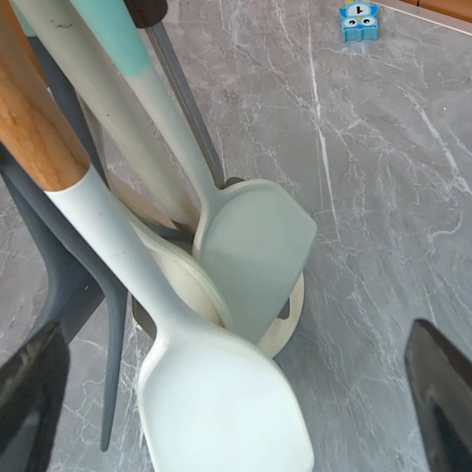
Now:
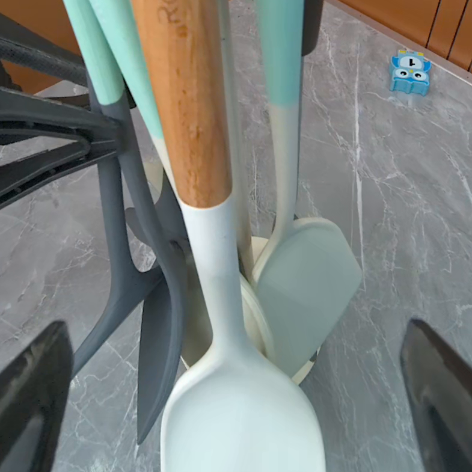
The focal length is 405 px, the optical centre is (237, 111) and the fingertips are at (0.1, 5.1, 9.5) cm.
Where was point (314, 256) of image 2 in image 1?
[258, 217]
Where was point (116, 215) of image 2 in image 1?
[38, 225]
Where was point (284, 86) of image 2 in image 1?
[126, 55]
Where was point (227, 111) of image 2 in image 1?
[65, 92]
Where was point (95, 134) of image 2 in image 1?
out of view
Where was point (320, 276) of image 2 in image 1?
[270, 236]
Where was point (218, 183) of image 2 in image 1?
[64, 162]
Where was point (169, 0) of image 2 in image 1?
out of view
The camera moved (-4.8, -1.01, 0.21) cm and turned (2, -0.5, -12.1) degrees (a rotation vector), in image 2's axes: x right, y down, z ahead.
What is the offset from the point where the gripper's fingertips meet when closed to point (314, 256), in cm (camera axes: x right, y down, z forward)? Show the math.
Same point in image 1: (258, 217)
Lens distortion: small
Corrected for the turn = (258, 217) rotated by (-2, 0.5, 12.1) degrees = (237, 235)
Parallax in x = 237 - 314 = -77 px
Pixels from centre = 237 - 237 = 0 px
Depth = (focal length * move right - pixels from centre * move ahead) / parallax = (405 * (-4.8) - 0 * 0.21) / (-77) = (-1944 - 0) / (-77) = -1944 / (-77) = 25.2 cm
Right of the camera: about 4.8 cm
Down from the camera: about 8.4 cm
From the fingertips = (right, down, depth) - fingertips = (4.8, 8.4, 25.2) - (0.1, 5.1, 9.5) = (4.7, 3.3, 15.7) cm
Would closing now pinch that exact spot? no
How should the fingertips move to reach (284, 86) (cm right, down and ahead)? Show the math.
Same point in image 1: (126, 55)
Lens distortion: small
Corrected for the turn = (126, 55) rotated by (-2, 0.5, 12.1) degrees = (143, 48)
Parallax in x = 143 - 284 = -141 px
Pixels from centre = 143 - 237 = -94 px
Depth = (focal length * move right - pixels from centre * move ahead) / parallax = (405 * (-4.8) - (-94) * 0.21) / (-141) = (-1944 - (-19.74)) / (-141) = -1924.26 / (-141) = 13.6 cm
Right of the camera = (x - centre x) * depth / focal length = (284 - 237) * 13.6 / 405 = 1.6 cm
Down from the camera = (y - centre y) * depth / focal length = (86 - 111) * 13.6 / 405 = -0.8 cm
From the fingertips = (right, down, depth) - fingertips = (1.6, -0.8, 13.6) - (0.1, 5.1, 9.5) = (1.5, -5.9, 4.1) cm
Would closing now pinch that exact spot? no
